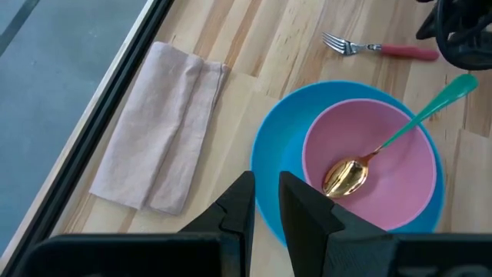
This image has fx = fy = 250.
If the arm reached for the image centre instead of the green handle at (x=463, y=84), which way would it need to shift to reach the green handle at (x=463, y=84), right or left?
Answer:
right
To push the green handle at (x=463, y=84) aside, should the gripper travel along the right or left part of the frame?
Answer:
right
